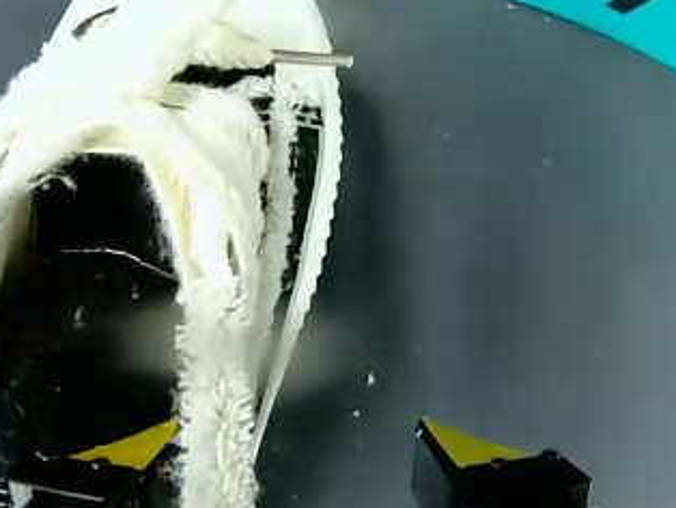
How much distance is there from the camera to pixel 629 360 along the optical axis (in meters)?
0.194

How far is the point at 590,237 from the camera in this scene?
0.187 meters

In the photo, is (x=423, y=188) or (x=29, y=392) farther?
(x=423, y=188)

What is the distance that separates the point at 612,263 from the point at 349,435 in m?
0.146

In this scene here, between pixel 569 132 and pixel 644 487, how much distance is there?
21.1cm

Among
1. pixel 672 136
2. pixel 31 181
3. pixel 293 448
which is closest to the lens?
pixel 31 181

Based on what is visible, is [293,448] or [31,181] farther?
[293,448]

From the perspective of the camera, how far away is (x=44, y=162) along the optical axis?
0.070m

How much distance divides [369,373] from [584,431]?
0.120 meters

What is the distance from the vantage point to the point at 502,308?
175 millimetres

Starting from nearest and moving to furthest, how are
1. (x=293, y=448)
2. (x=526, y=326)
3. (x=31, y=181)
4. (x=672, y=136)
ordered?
(x=31, y=181) < (x=293, y=448) < (x=526, y=326) < (x=672, y=136)

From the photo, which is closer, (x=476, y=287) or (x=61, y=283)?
(x=61, y=283)

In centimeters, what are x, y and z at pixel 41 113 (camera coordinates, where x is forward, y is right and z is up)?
(6.8, -5.4, 2.7)

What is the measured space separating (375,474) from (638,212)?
0.179 m

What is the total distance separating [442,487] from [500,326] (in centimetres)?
10.0

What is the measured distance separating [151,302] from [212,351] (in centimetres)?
3.4

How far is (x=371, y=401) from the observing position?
16.2 cm

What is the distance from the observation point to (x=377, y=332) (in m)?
0.163

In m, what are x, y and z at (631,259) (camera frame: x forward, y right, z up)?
(0.194, 0.148, -0.002)

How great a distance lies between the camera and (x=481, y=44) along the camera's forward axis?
6.95 inches

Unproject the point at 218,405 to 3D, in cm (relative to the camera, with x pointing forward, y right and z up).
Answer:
(6.2, -1.7, -2.2)

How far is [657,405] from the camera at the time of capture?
0.201m

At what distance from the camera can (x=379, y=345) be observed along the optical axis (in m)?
0.163
